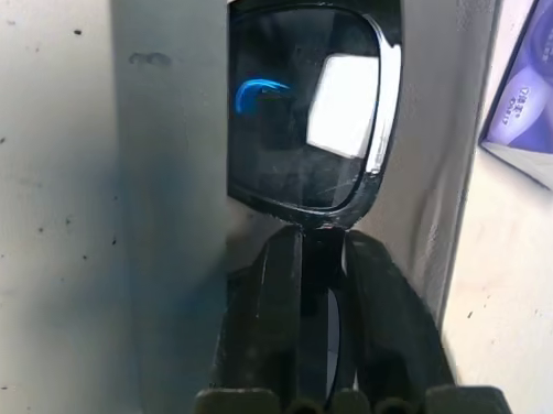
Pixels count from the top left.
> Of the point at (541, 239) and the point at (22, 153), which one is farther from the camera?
The point at (541, 239).
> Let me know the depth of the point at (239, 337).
Roughly 3.3 in.
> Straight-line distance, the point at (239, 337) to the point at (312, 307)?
Roughly 1.7 in.
